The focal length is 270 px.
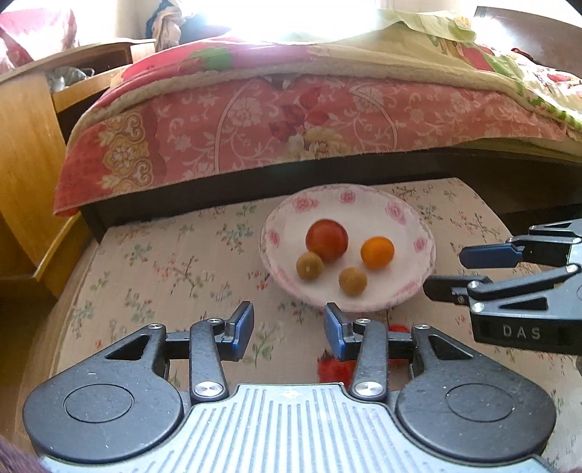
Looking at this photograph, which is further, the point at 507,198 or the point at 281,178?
the point at 507,198

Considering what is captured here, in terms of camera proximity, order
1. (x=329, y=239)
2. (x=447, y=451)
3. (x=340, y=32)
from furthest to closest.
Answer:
(x=340, y=32)
(x=329, y=239)
(x=447, y=451)

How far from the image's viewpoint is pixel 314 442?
45 mm

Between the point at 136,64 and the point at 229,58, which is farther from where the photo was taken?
the point at 136,64

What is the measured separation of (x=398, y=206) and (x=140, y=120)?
34.3 centimetres

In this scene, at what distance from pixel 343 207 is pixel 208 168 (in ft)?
0.58

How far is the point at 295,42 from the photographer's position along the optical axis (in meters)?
0.27

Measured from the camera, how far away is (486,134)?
34.6 centimetres

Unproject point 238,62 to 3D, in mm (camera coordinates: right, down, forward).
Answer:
(-62, -220, 268)

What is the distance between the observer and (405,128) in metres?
0.33

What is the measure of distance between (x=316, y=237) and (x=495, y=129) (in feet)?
1.30

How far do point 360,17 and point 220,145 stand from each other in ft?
1.02

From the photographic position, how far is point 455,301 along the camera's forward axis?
144 millimetres

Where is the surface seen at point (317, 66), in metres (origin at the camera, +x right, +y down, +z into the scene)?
(0.034, -0.223, 0.285)

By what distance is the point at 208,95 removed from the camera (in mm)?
295

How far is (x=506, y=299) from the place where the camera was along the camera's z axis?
9.4cm

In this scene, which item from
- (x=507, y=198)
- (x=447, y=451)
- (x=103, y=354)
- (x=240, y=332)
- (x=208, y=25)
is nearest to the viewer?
(x=447, y=451)

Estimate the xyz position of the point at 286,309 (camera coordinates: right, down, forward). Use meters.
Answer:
(-0.003, 0.059, 0.249)

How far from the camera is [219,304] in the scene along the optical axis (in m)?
0.26

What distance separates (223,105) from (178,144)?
0.08 meters

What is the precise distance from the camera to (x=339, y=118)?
0.32m

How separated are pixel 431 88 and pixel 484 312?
0.35 m
